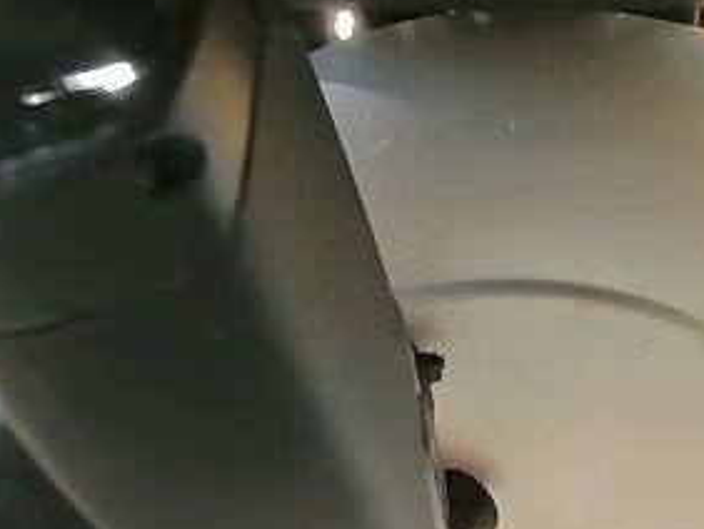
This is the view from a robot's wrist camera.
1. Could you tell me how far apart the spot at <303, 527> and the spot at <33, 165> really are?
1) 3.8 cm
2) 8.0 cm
1
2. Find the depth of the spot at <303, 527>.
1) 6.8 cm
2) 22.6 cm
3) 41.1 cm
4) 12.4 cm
1
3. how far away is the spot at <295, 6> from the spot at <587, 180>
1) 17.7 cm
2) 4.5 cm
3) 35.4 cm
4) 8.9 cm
2
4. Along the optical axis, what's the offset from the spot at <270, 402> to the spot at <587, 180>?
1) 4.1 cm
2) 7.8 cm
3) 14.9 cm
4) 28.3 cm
1
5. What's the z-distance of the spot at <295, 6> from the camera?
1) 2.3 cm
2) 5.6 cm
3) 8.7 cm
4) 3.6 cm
3
